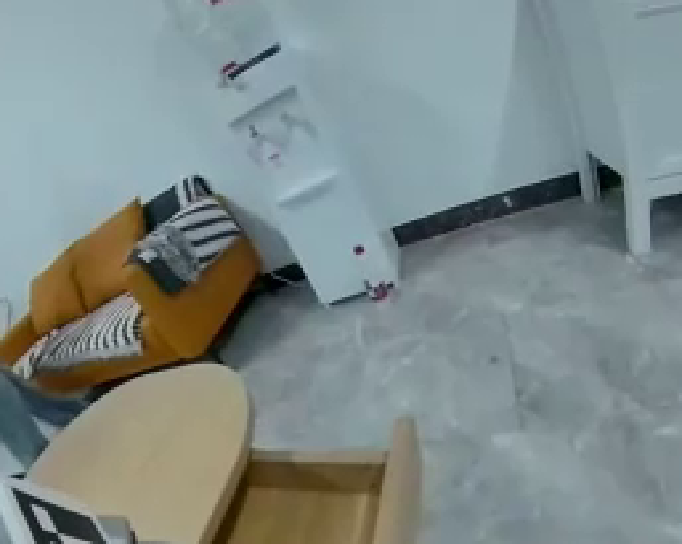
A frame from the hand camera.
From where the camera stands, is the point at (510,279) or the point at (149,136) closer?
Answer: The point at (510,279)
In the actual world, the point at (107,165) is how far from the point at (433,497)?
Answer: 181.7cm
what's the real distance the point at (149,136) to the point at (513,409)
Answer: 163.1cm
